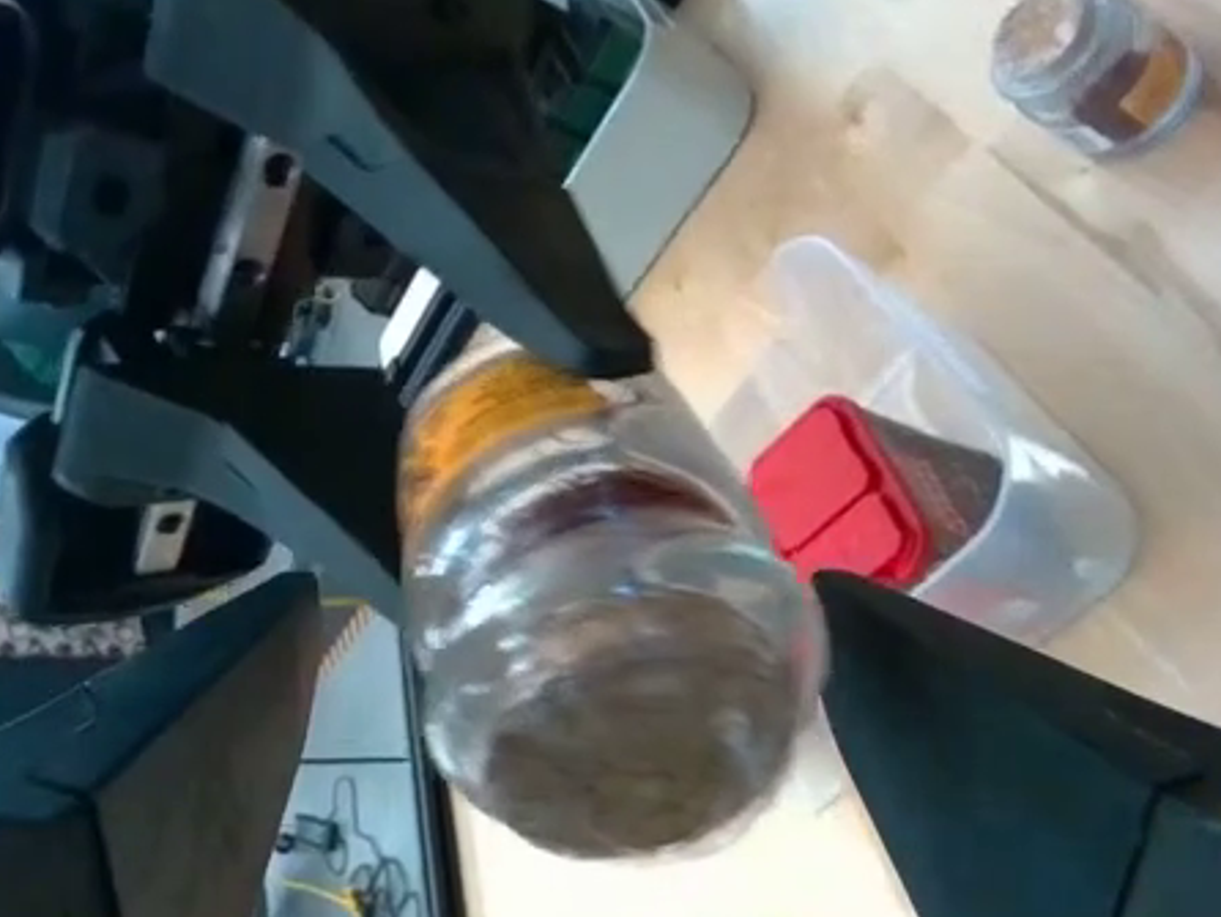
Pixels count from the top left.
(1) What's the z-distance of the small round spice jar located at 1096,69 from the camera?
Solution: 0.270 m
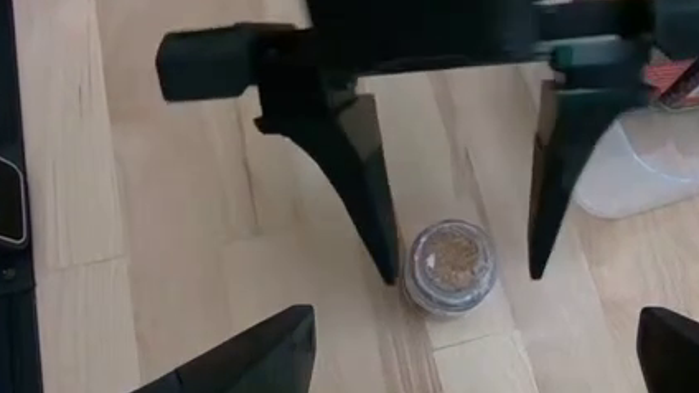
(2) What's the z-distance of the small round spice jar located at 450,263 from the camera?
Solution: 0.231 m
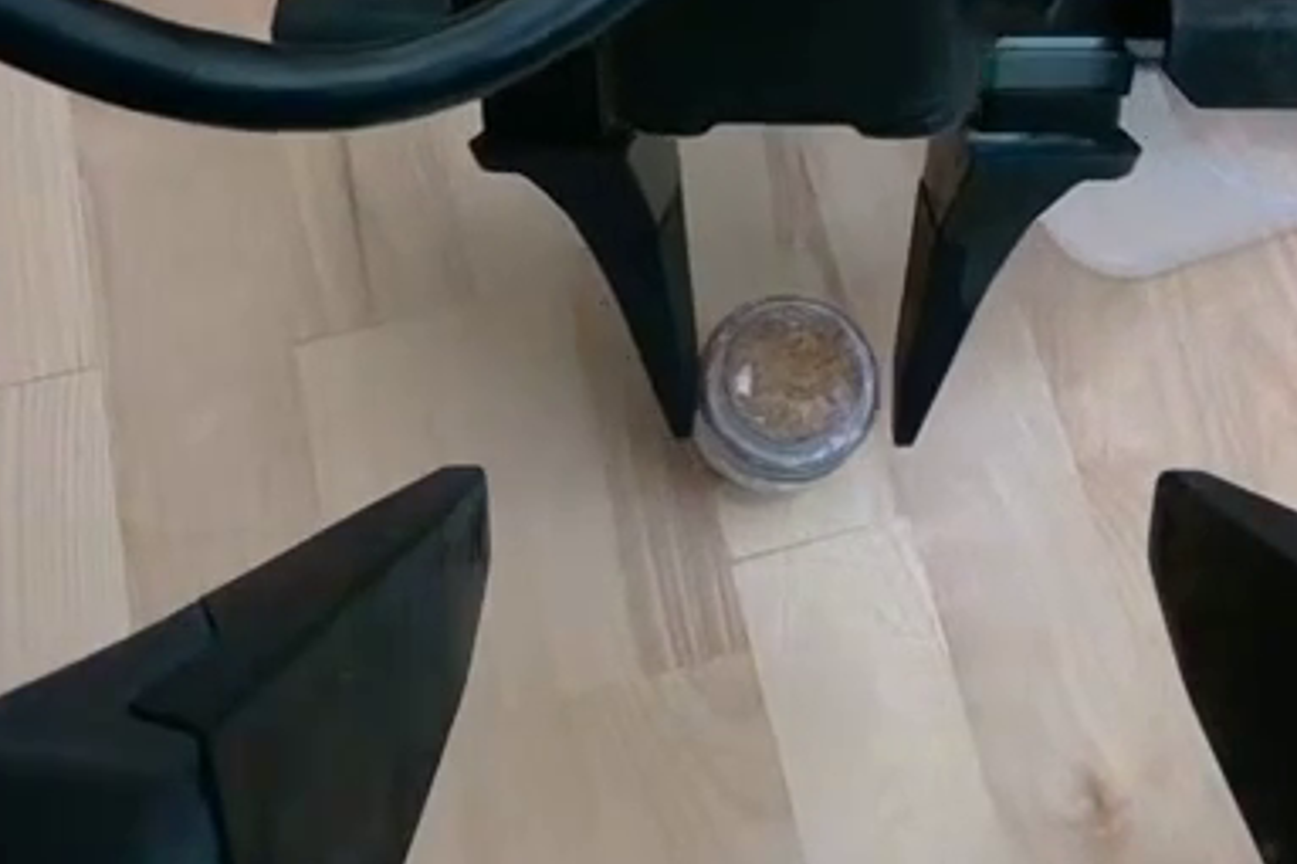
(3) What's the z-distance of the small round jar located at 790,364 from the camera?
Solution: 0.241 m
